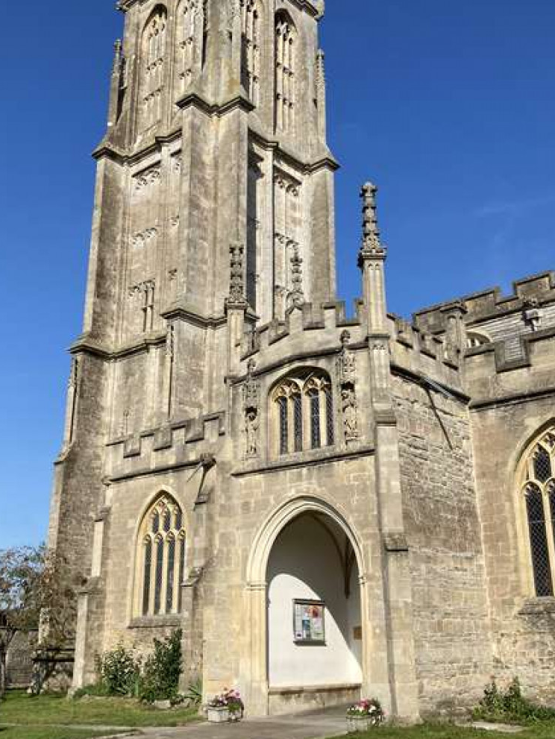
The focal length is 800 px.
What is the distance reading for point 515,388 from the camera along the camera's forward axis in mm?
18864

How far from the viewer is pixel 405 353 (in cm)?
1829

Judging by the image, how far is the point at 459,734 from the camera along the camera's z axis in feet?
45.7

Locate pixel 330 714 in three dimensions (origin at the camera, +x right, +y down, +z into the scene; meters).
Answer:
(1.17, 7.57, 17.85)

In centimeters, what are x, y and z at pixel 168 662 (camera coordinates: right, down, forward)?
(-292, 783, 2170)

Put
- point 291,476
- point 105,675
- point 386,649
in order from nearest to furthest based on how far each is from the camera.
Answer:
point 386,649 < point 291,476 < point 105,675

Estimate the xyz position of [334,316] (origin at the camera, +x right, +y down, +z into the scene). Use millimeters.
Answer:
(1335, -1243, 18725)

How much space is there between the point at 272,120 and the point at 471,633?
30.9 metres

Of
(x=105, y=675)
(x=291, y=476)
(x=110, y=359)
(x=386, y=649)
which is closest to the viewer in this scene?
(x=386, y=649)

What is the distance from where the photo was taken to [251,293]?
37.4 metres

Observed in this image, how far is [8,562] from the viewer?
2799cm

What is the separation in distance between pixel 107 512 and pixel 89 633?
12.0 feet

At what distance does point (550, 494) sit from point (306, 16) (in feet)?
126

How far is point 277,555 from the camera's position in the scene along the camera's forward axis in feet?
63.4

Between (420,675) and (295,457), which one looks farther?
(295,457)

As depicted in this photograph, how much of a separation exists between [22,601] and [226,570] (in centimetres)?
1237

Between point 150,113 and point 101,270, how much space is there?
1030 centimetres

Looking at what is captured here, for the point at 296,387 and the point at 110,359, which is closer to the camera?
the point at 296,387

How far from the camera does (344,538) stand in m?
21.2

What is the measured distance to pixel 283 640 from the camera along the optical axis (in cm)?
1892

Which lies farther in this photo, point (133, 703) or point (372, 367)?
point (133, 703)

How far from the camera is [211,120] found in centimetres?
3798

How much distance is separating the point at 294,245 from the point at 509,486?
2470cm
